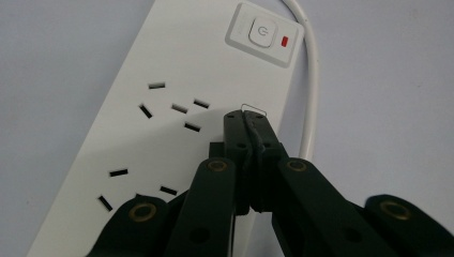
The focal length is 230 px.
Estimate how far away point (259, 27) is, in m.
0.130
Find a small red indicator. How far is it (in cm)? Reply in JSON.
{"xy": [284, 39], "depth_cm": 13.2}
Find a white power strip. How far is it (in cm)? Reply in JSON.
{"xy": [200, 67], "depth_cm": 12.0}
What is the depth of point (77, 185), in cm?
9.9
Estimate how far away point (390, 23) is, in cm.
18.5
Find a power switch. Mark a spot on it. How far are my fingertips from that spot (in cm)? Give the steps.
Where the fingertips would meet: at (247, 132), depth ≈ 11.2 cm
Power switch: at (262, 33), depth ≈ 12.9 cm
Forward = object depth − fingertip depth = 12.9 − 11.2 = 1.7 cm
Right of the fingertips ≈ 1.0 cm
Down from the fingertips ≈ -5.5 cm
Distance = √(forward² + right² + down²) = √(1.7² + 1.0² + (-5.5)²) = 5.8 cm
